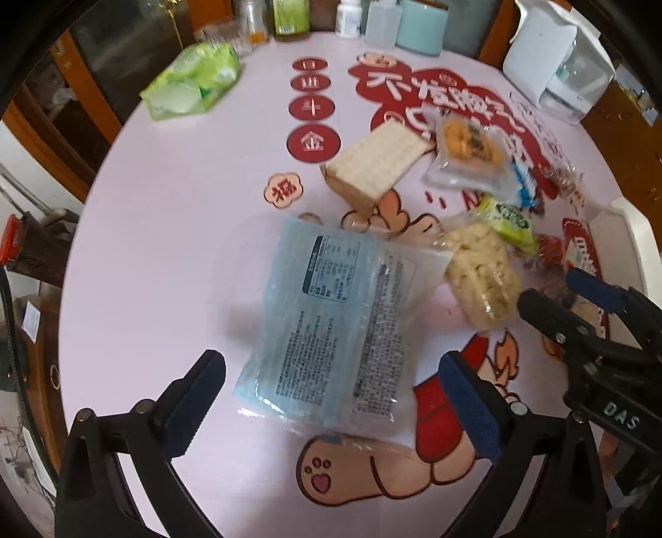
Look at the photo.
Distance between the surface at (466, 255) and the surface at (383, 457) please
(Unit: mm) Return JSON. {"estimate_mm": 170}
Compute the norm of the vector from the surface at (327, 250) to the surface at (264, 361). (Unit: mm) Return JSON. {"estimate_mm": 84}
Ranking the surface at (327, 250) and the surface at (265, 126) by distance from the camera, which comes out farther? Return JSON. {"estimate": "surface at (265, 126)"}
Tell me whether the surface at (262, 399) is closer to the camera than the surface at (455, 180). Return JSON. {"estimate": true}
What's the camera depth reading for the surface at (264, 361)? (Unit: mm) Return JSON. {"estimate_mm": 149}
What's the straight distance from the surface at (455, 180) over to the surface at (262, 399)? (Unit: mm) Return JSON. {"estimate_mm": 245}
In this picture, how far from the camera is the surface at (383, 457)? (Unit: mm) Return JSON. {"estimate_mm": 158}
